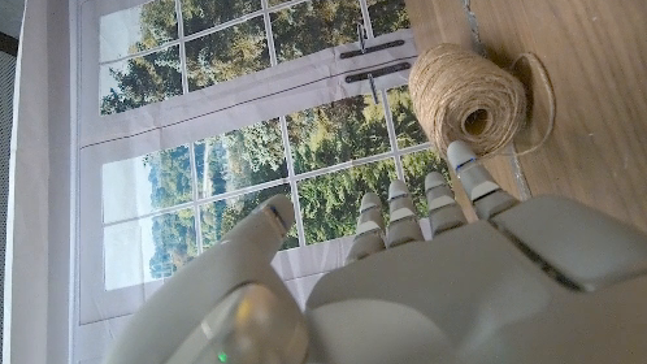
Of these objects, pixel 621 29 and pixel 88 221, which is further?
pixel 88 221

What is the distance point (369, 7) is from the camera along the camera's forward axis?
561 mm

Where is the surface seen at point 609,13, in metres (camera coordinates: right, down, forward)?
(0.126, -0.068, 0.114)

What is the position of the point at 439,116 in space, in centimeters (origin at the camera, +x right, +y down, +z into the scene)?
(8.2, -4.3, 19.5)

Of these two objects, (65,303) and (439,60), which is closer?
(439,60)

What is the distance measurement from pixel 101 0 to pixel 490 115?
903 mm

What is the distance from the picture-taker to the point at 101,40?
0.71 meters

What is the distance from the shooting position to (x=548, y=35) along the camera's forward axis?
0.511 ft

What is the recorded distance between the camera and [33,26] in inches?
29.22

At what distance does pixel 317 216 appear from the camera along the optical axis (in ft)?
1.76

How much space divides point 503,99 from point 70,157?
829 mm

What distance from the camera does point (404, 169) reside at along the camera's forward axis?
0.51 metres

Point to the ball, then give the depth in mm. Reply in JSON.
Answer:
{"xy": [468, 98], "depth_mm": 186}

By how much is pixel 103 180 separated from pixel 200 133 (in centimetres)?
22.7

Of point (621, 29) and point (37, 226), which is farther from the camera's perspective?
point (37, 226)

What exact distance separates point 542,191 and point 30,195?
90.9cm

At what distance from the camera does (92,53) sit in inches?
27.80

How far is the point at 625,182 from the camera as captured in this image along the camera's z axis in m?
0.13
